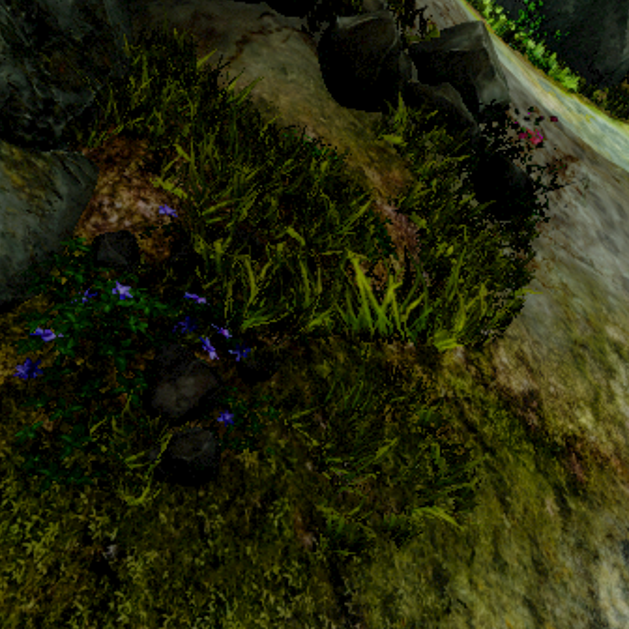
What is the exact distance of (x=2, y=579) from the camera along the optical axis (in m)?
2.30

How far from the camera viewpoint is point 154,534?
259 cm

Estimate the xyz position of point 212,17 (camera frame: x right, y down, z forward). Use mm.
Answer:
(-824, -2461, 4768)

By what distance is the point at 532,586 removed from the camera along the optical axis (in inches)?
130

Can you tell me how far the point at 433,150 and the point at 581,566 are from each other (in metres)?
3.33

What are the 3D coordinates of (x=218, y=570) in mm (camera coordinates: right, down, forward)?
(-367, 1004, 2615)

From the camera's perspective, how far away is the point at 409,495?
322 cm

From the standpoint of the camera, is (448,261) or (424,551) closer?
(424,551)

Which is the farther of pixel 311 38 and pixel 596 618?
pixel 311 38

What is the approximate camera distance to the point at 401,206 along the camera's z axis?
449 centimetres

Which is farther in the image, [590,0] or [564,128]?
[590,0]

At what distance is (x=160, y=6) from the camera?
15.5 feet

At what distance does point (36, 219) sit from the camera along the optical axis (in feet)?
10.1

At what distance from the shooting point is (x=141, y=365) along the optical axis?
117 inches

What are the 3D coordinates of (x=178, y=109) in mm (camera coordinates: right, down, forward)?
(-874, -1368, 3904)

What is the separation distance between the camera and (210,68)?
415 centimetres

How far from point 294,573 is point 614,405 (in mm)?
3093

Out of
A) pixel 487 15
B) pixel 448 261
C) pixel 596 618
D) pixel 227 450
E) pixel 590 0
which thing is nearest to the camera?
pixel 227 450

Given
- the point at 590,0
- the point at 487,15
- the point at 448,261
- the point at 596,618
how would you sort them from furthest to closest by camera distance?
the point at 590,0 > the point at 487,15 > the point at 448,261 > the point at 596,618

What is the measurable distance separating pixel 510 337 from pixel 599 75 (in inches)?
418

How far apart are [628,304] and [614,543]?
2661 mm

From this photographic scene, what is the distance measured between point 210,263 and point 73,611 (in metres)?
1.67

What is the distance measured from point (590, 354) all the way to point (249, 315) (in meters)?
3.31
